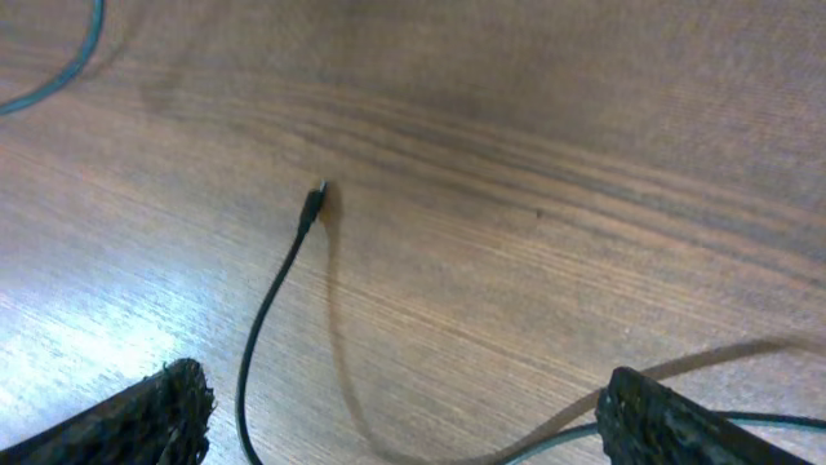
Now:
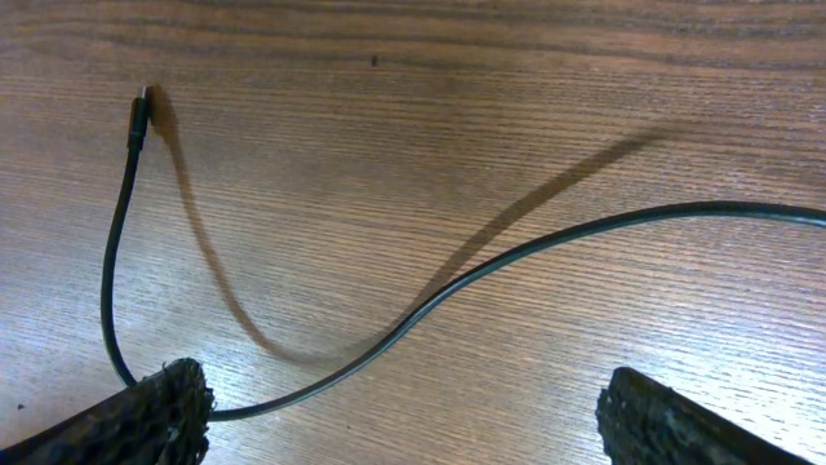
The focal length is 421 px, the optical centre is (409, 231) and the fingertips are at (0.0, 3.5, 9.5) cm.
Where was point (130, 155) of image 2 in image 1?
[297, 236]
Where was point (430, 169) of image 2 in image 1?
[572, 318]
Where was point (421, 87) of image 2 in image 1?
[578, 246]
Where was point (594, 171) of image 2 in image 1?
[729, 359]
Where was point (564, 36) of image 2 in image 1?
[718, 239]
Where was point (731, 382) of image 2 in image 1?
out of view
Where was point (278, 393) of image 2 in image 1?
out of view
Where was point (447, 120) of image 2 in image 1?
[596, 280]
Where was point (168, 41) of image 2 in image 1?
[355, 151]
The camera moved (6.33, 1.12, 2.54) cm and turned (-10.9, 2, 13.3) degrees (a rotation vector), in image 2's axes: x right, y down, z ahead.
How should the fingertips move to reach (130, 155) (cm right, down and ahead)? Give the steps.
Same point in image 1: (297, 236)
Lens distortion: small
Without the rotation = (297, 236) rotated by (10.9, -2, -13.3) degrees = (275, 184)
Disparity in x = 275 − 130 = 145 px
Pixels from centre = 275 − 409 = -134 px
Depth = (focal length × move right − pixels from centre × move ahead) / disparity = (421 × 6.33 − (-134) × 2.54) / 145 = (2664.93 − (-340.36)) / 145 = 3005.29 / 145 = 20.7 cm
Right of the camera ≈ -13.9 cm
Down from the camera ≈ -3.8 cm
Offset = (right, down, depth) − fingertips = (-13.9, -3.8, 20.7) − (0.0, 3.5, 9.5) = (-13.9, -7.3, 11.2) cm
Between the fingers? no
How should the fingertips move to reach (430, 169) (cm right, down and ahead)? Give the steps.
Same point in image 1: (572, 318)
Lens distortion: small
Without the rotation = (572, 318) rotated by (10.9, -2, -13.3) degrees = (560, 200)
Disparity in x = 560 − 430 = 130 px
Pixels from centre = 560 − 409 = 151 px
Depth = (focal length × move right − pixels from centre × move ahead) / disparity = (421 × 6.33 − 151 × 2.54) / 130 = (2664.93 − 383.54) / 130 = 2281.39 / 130 = 17.5 cm
Right of the camera = (x − centre x) × depth / focal length = (430 − 409) × 17.5 / 421 = 0.9 cm
Down from the camera = (y − centre y) × depth / focal length = (169 − 231) × 17.5 / 421 = -2.6 cm
Offset = (right, down, depth) − fingertips = (0.9, -2.6, 17.5) − (0.0, 3.5, 9.5) = (0.9, -6.1, 8.0) cm
Between the fingers? no
